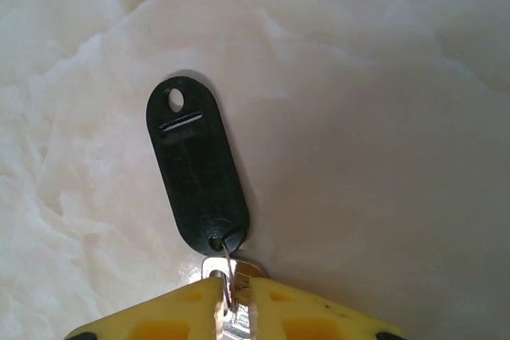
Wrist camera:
**Operator check: the black oval tag at x=197, y=169 left or right of TCP?**
left

**Does the hand's line of travel pass the key at x=237, y=315 at a distance of 20 mm or less? Return a boolean.**
true

**What's the camera depth reading for the black oval tag at x=197, y=169? Use millimeters.**
95 mm

